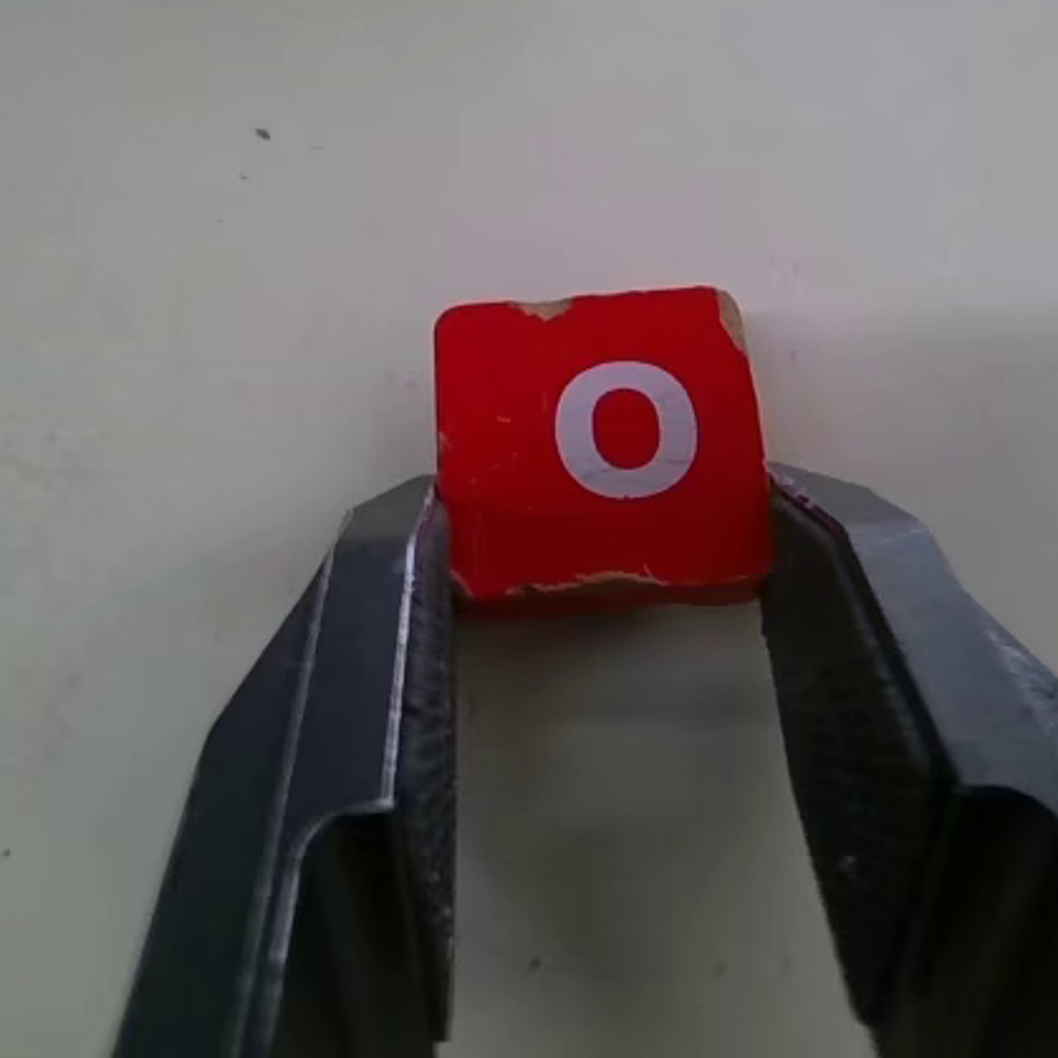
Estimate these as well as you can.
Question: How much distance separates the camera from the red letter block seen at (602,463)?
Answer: Estimated at 9.5 cm.

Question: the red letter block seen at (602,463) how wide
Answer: 3.1 cm

